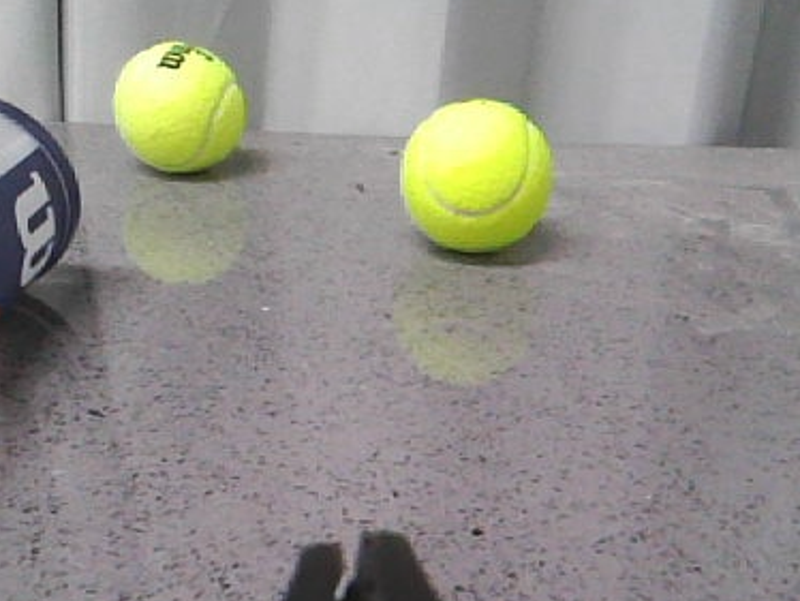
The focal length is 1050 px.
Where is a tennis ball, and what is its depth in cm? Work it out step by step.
Pixel: (475, 161)
Edges: (477, 99), (477, 251)
Span in pixels = 251 − 99 = 152 px
True span ≈ 6.5 cm
Depth = focal length × true span ÷ span in pixels = 1050 × 6.5 ÷ 152 = 44.9 cm
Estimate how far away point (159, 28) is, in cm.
63.4
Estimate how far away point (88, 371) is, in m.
0.352
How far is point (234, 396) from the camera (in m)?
0.339
